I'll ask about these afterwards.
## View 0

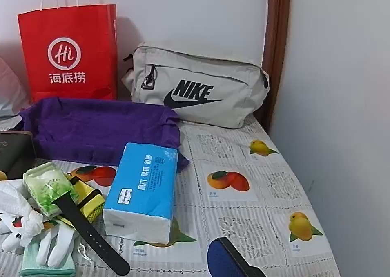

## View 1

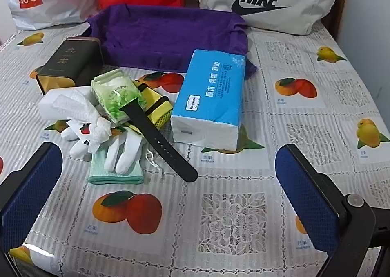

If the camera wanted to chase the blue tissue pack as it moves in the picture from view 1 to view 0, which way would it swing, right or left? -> Left.
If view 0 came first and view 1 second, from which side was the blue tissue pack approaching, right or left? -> Left.
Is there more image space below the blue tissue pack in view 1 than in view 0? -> Yes.
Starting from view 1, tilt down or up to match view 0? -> Up.
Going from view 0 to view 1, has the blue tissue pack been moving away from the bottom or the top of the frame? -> The bottom.
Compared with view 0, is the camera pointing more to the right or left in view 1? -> Left.
